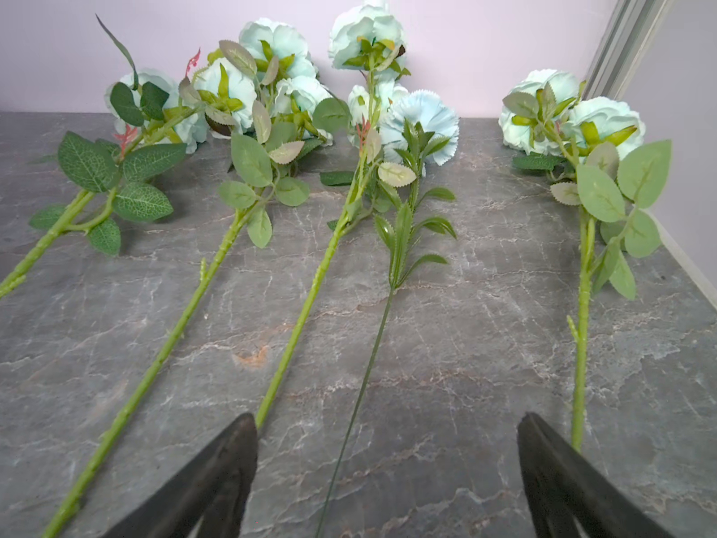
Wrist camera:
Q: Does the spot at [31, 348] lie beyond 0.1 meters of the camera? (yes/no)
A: yes
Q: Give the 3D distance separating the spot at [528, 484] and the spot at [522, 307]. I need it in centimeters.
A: around 13.3 centimeters
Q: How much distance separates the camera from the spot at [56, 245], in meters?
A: around 0.264 meters
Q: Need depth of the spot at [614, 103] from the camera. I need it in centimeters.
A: around 24.2 centimeters
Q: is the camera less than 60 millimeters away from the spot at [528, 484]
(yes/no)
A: no
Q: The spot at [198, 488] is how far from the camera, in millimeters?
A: around 72 millimeters
